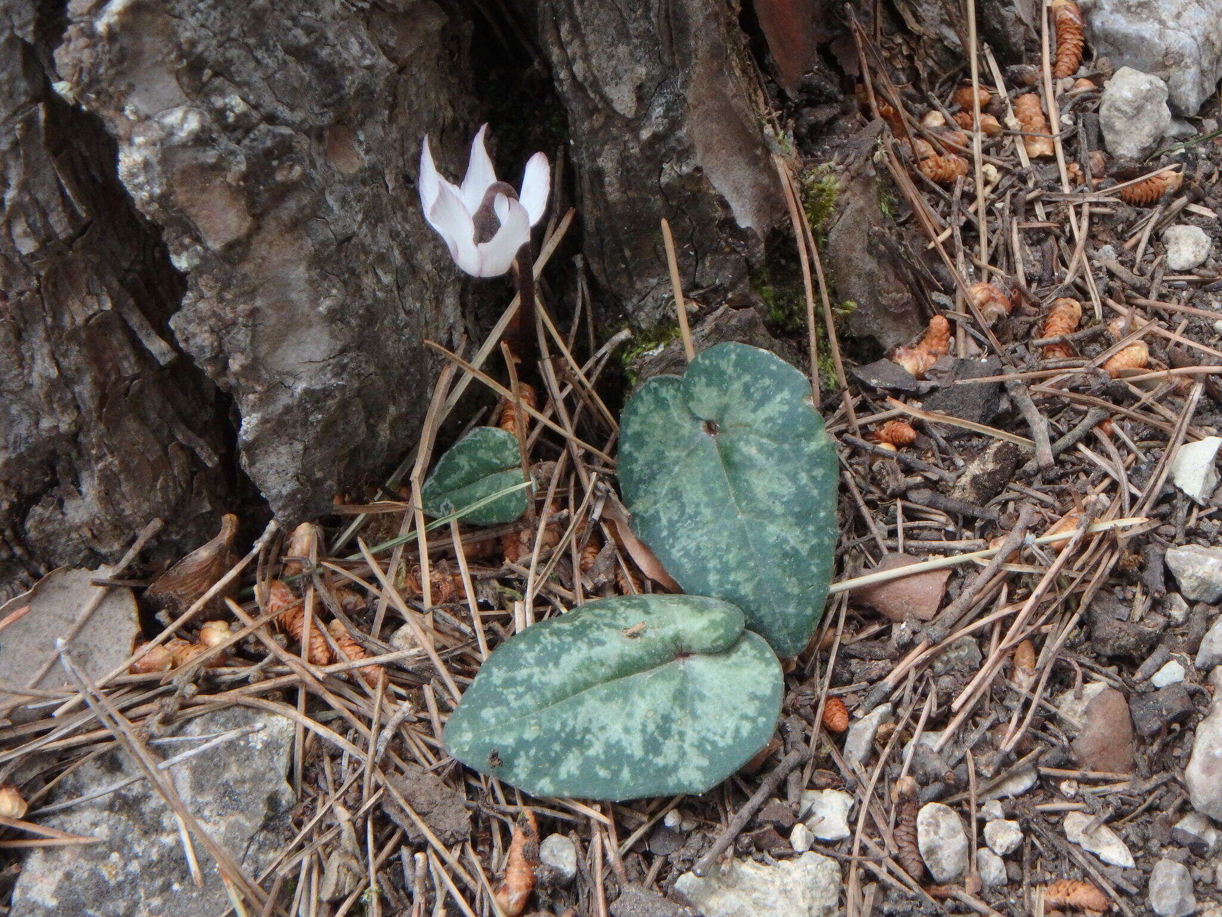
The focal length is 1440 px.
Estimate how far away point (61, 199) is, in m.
0.253
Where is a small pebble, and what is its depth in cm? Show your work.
Position in the image: (1106, 735)
Opposite edges: (1102, 771), (1111, 688)
Size in the image = √((1111 − 1102)² + (771 − 688)²) = 83 px
Real size ≈ 1.5 cm
Distance from the camera = focal length × real size ÷ size in the image = 1440 × 1.5 ÷ 83 = 26.0 cm
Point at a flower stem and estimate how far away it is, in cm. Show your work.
Position in the image: (525, 314)
Opposite edges: (525, 242), (525, 378)
Size in the image = 378 − 242 = 136 px
Real size ≈ 2.9 cm
Distance from the camera = focal length × real size ÷ size in the image = 1440 × 2.9 ÷ 136 = 30.7 cm
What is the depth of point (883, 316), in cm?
31.6
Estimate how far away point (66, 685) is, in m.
0.273
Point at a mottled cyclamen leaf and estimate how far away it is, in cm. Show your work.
Position in the image: (621, 701)
Opposite edges: (445, 730), (780, 676)
Size in the image = √((780 − 445)² + (730 − 676)²) = 339 px
Real size ≈ 6.1 cm
Distance from the camera = focal length × real size ÷ size in the image = 1440 × 6.1 ÷ 339 = 25.9 cm
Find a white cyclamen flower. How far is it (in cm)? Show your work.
Position in the image: (483, 209)
Opposite edges: (420, 181), (529, 230)
Size in the image = √((529 − 420)² + (230 − 181)²) = 120 px
Real size ≈ 2.3 cm
Distance from the camera = focal length × real size ÷ size in the image = 1440 × 2.3 ÷ 120 = 27.6 cm
